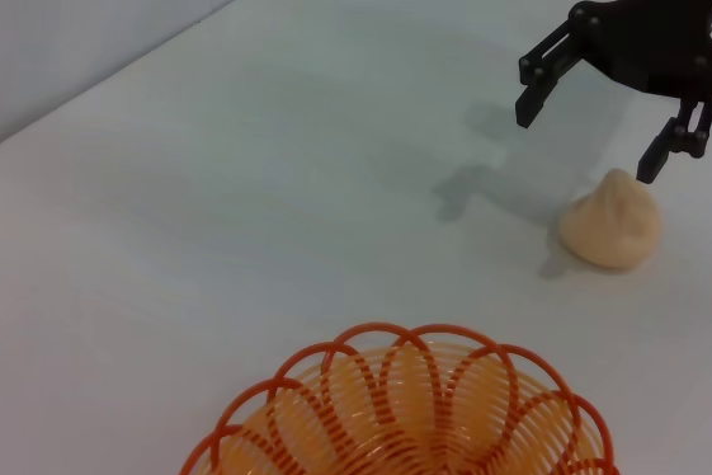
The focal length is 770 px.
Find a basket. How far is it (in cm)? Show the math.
Location: (454, 404)
Opposite edges: (235, 400), (585, 400)
Apparent span = 585 - 235 = 350 px
Physical span ~ 17.0 cm
Distance = focal length * physical span / apparent span = 770 * 17.0 / 350 = 37.4 cm
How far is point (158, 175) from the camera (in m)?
0.483
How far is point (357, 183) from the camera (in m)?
0.506
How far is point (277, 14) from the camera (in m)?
0.700
